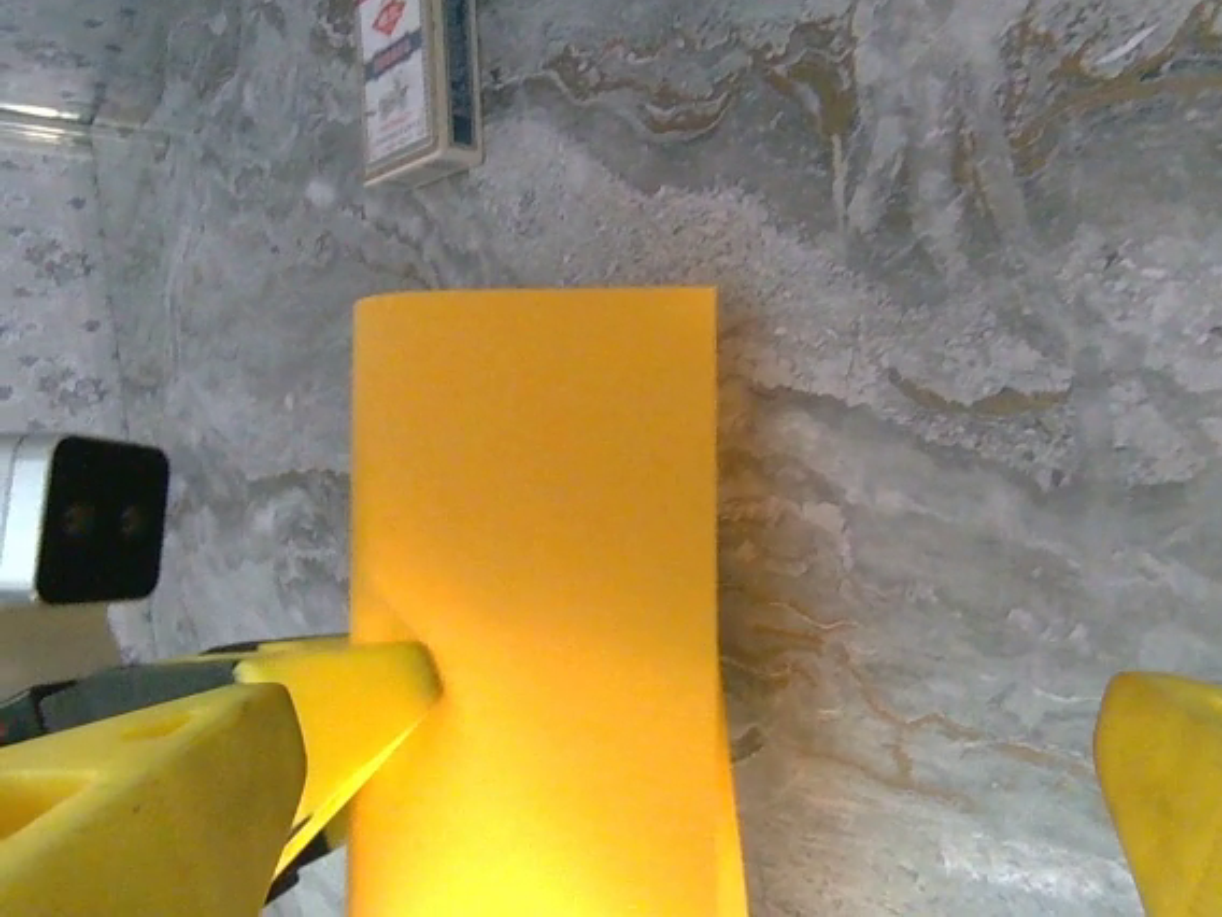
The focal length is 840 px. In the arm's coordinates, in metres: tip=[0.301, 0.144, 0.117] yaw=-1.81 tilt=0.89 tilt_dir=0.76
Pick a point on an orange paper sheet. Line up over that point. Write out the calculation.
Orange paper sheet: pixel (538, 427)
Where the gripper would land: (1072, 572)
Gap right in the image ~ -0.103 m
Gap up in the image ~ 0.029 m
Image right, in the arm's axes = (cos(yaw), sin(yaw)) = (cos(-1.81), sin(-1.81)) = (-0.237, -0.972)
Image up, in the arm's axes = (-sin(yaw), cos(yaw)) = (0.972, -0.237)
Move = gap right * image right + gap up * image up = -0.103 * (-0.237, -0.972) + 0.029 * (0.972, -0.237) = (0.053, 0.093) m
Target = tip + move = (0.301, 0.144) + (0.053, 0.093) = (0.354, 0.237) m
Length of the move = sqrt(0.053**2 + 0.093**2) = 0.107 m
Lined up before the move (within 0.02 m)? 0.107 >= 0.02, so no
